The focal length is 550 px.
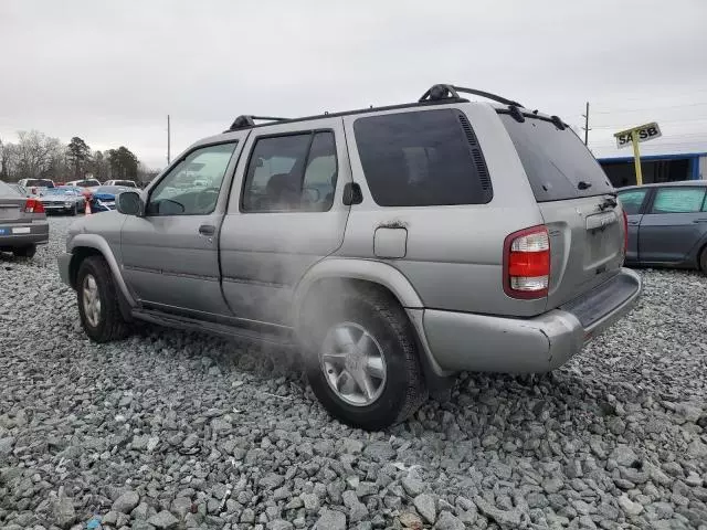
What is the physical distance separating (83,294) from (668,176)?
25.1m

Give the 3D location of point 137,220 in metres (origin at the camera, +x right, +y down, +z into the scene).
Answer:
(-1.71, -0.35, 4.38)

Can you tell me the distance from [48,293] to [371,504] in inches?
230

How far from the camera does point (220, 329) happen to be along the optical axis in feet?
12.4

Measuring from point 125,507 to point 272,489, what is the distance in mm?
657

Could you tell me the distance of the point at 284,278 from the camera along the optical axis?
3.35 m

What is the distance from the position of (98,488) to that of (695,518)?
2.69m

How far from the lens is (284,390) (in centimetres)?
373

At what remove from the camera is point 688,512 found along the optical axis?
2.41m

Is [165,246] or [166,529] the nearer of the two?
[166,529]

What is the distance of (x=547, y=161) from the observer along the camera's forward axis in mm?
3045

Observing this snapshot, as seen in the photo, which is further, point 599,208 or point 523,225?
point 599,208

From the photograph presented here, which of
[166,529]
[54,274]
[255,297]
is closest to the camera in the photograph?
[166,529]

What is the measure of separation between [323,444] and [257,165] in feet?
6.07

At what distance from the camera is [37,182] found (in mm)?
32656

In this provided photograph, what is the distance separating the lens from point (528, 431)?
3.14 metres

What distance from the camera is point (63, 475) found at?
274 centimetres

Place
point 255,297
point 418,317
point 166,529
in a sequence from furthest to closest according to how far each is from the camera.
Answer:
point 255,297, point 418,317, point 166,529

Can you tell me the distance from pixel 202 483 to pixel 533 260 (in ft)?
6.25

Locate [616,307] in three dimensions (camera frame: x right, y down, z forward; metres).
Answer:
(1.49, 0.24, 3.14)

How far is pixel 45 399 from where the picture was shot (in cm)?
369

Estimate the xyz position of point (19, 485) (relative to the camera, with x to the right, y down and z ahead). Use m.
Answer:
(-1.60, 1.06, 2.65)

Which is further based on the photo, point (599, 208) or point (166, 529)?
point (599, 208)
